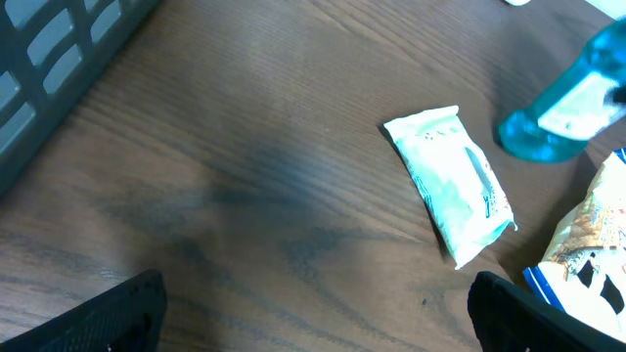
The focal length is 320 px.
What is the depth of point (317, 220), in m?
0.218
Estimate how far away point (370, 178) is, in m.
0.246
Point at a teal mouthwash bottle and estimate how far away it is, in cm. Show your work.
Position in the image: (546, 132)
Edges: (559, 77), (605, 127)
Size in pixels = √((605 − 559)² + (127 − 77)²) = 68 px
True size ≈ 5.8 cm
Depth = focal length × true size ÷ size in pixels = 320 × 5.8 ÷ 68 = 27.3 cm
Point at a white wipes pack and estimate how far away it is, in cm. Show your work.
Position in the image: (451, 171)
Edges: (420, 112), (487, 244)
Size in pixels = √((487 − 420)² + (244 − 112)²) = 148 px
True size ≈ 11.5 cm
Depth = focal length × true size ÷ size in pixels = 320 × 11.5 ÷ 148 = 24.9 cm
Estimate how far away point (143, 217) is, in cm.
17.7
